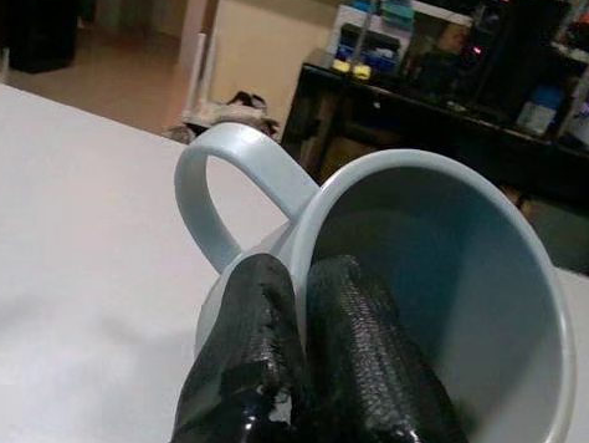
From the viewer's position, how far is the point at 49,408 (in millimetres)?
217

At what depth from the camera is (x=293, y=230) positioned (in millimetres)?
105

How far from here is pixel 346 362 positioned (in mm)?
66

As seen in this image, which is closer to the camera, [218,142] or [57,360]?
[218,142]

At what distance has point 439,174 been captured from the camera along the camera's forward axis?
127mm

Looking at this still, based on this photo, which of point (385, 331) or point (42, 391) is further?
point (42, 391)

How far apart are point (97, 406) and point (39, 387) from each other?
29 mm

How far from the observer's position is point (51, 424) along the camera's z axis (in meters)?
0.21

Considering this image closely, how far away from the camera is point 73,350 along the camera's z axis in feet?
0.82

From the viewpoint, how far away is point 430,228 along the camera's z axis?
0.14m

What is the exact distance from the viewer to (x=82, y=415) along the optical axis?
0.22 meters

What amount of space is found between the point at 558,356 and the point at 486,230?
3.6 centimetres

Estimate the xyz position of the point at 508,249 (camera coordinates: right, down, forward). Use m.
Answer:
(0.057, 0.008, 0.138)

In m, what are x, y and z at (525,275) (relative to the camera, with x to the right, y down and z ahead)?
(0.061, 0.014, 0.137)

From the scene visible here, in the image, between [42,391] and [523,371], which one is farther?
[42,391]

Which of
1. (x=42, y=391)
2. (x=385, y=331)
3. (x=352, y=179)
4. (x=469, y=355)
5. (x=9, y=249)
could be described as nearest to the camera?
(x=385, y=331)

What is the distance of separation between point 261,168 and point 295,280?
41 mm

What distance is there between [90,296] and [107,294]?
0.01m

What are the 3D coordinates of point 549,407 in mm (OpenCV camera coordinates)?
(59, 43, 119)

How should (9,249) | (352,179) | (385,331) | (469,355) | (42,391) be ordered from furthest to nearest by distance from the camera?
1. (9,249)
2. (42,391)
3. (469,355)
4. (352,179)
5. (385,331)

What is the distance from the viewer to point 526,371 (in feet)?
0.42

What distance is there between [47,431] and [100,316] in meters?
0.08
